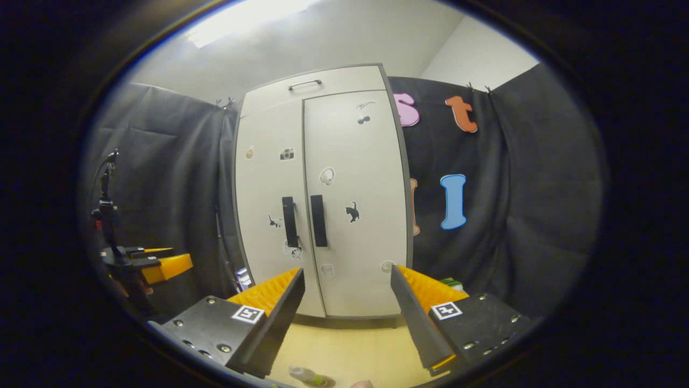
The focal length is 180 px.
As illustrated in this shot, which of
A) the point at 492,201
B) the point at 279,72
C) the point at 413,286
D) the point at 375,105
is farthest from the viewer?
the point at 279,72

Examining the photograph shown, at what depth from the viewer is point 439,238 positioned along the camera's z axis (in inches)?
33.02

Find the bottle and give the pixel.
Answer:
[308, 376]

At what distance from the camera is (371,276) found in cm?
46.1

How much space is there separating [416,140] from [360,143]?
1.680ft

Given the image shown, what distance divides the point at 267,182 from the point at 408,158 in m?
0.671

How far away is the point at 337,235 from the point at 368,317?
0.371 m

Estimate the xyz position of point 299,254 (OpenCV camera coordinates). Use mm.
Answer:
(-134, 186, 469)

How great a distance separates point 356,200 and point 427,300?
0.379 metres

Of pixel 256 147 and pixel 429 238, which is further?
pixel 429 238

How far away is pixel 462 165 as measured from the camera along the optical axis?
79.1 centimetres

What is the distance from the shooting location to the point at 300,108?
45.8 cm

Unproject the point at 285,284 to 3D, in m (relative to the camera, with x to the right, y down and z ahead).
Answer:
(-0.046, 0.076, 0.113)

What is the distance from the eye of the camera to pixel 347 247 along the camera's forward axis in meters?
0.462

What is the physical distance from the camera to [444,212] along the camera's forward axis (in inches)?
32.46

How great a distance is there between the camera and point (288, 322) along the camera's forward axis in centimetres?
8.6

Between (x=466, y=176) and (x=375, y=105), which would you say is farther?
(x=466, y=176)

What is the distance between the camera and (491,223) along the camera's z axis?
2.602 feet
